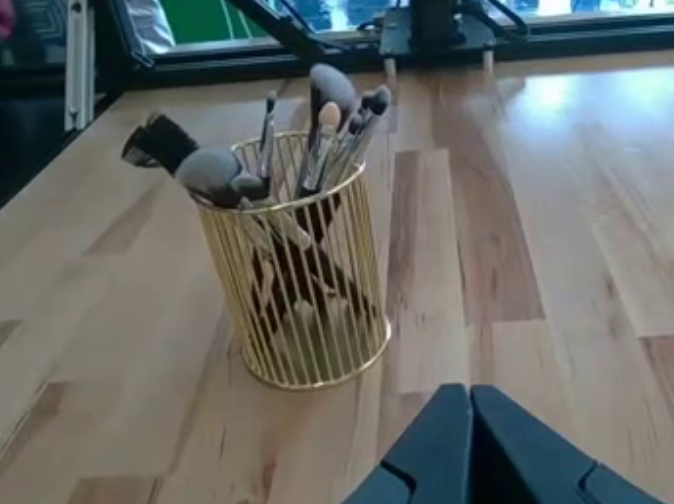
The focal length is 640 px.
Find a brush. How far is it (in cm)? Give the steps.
Pixel: (159, 145)
Endpoints: (140, 166), (179, 125)
Size in pixels = sqrt((179 - 140)**2 + (166 - 125)**2) = 57 px
Actual size ~ 2.4 cm
Distance = focal length * actual size / size in pixels = 640 * 2.4 / 57 = 26.9 cm
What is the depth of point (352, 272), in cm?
29.8
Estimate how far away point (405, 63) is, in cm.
69.5
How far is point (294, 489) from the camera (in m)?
0.267
